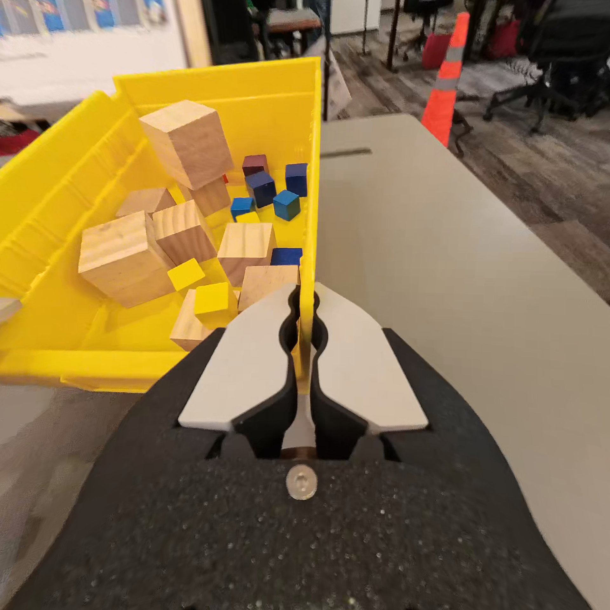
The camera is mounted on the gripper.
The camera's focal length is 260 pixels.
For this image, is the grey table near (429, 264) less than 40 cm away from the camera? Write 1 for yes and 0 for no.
1

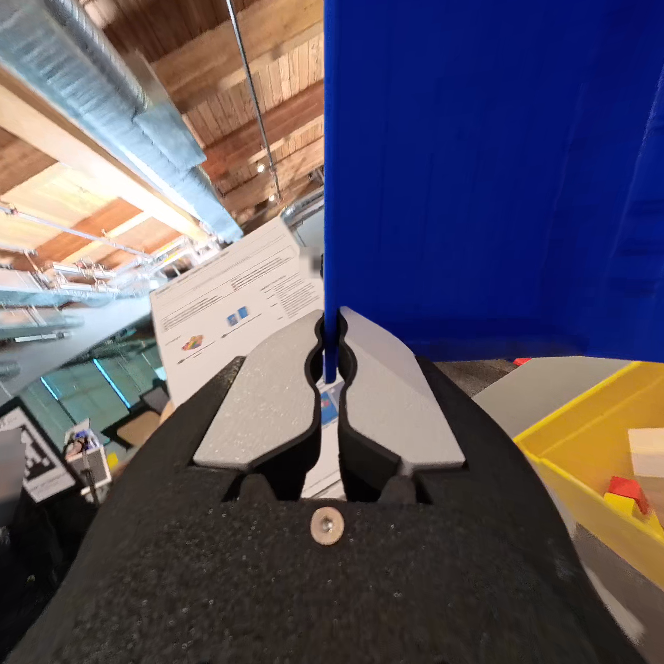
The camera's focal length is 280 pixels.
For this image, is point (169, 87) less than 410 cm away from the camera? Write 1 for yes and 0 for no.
1

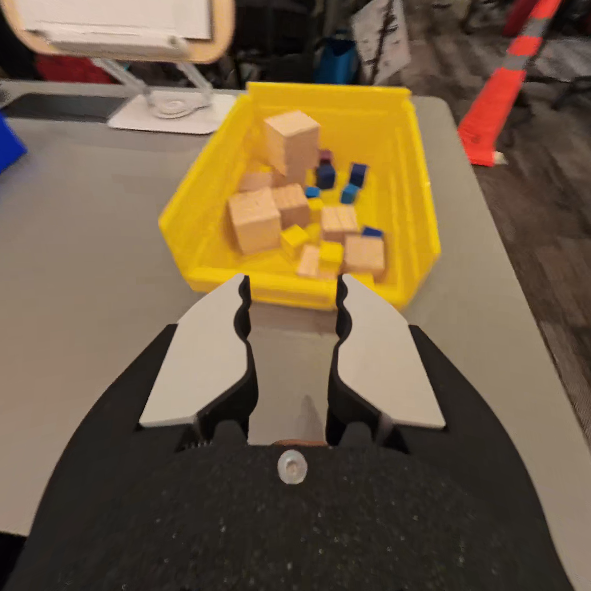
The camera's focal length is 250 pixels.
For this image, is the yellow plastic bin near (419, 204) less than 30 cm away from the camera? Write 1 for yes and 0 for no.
1

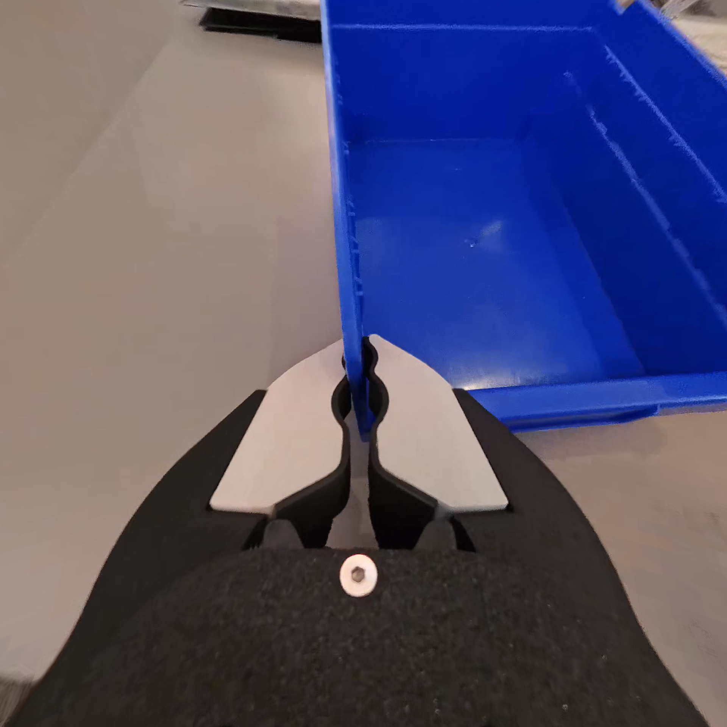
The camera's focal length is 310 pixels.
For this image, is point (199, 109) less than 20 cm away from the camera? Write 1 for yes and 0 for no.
0

